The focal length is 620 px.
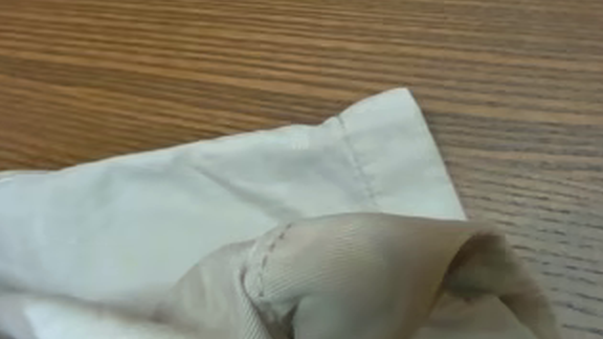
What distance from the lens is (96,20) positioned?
11.10 inches

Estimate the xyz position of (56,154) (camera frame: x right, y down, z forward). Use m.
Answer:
(-0.104, -0.007, 0.265)

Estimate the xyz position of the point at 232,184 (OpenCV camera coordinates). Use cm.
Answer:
(-2.6, 0.6, 24.0)

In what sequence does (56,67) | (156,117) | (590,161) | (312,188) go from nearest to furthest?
(590,161)
(312,188)
(156,117)
(56,67)

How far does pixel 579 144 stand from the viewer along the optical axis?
213 millimetres

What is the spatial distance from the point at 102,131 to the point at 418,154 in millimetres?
132

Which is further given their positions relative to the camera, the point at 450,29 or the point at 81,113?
the point at 81,113

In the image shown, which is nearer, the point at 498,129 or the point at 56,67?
the point at 498,129

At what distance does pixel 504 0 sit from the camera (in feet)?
0.77

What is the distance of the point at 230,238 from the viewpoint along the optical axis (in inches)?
9.19

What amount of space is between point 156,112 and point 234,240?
67mm

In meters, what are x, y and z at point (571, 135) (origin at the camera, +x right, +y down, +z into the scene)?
(0.095, -0.012, 0.214)

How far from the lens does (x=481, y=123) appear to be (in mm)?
224

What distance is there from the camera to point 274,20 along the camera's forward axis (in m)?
0.26

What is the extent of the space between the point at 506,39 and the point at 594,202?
0.07 metres

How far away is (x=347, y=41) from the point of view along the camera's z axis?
24.7 cm

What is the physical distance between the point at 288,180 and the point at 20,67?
142 millimetres

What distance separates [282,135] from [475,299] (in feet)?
0.31

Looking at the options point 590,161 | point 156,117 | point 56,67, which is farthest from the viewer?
point 56,67

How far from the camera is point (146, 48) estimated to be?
27.0 centimetres

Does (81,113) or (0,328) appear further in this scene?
(81,113)

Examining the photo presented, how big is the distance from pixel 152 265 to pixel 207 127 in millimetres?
58

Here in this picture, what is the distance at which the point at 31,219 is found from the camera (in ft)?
0.84
